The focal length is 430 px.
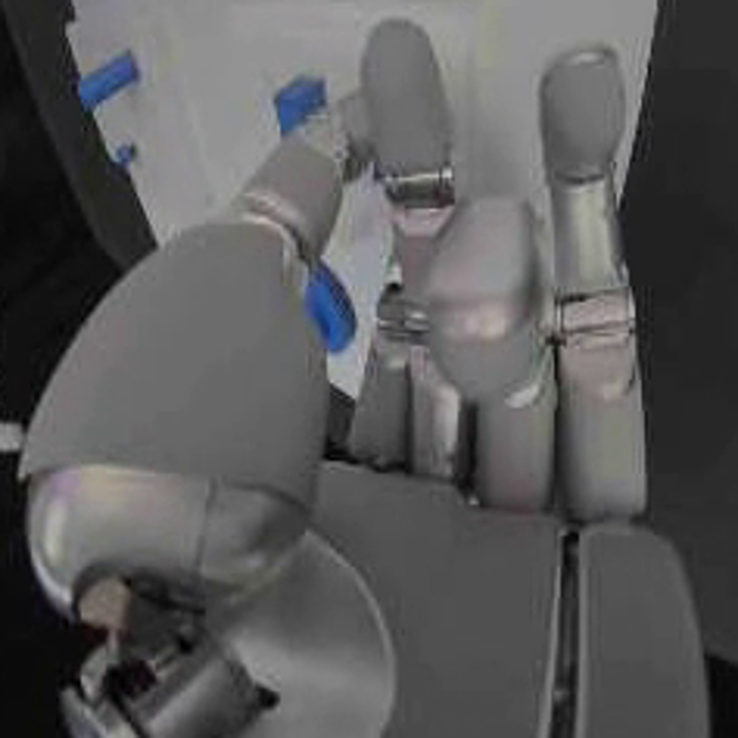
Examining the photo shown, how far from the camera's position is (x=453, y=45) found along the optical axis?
113 mm

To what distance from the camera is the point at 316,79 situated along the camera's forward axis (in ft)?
0.47

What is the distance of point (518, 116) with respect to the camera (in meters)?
0.12

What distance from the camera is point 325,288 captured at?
218 mm

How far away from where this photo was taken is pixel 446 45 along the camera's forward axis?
0.373 feet

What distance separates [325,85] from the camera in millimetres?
145
